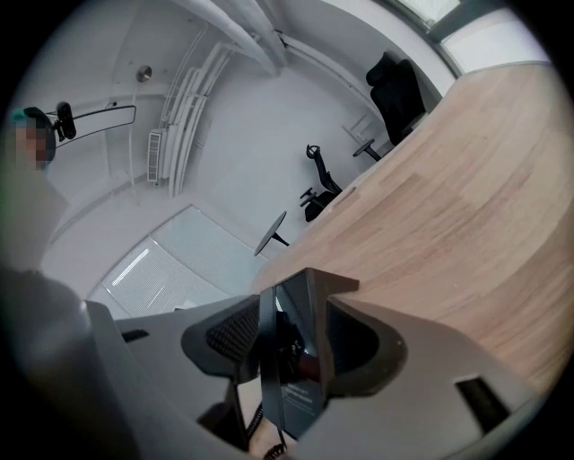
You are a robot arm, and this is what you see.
Input: what is distance of the surface at (192, 166) to the camera
Output: 2.30 metres
Input: Give the depth of the surface at (202, 133) relative to the camera.
Output: 1.90 metres
Input: Measure the straight-line distance from the surface at (298, 116) to the surface at (301, 201).
Output: 1.30 metres
Input: distance the surface at (246, 172) and the surface at (285, 261)
Output: 2.09 metres
Input: Does the camera see the surface at (305, 242) from a shorter distance than the surface at (246, 172)?
Output: yep
Input: Tell me the distance from the camera to the surface at (301, 201).
Output: 2.24 metres
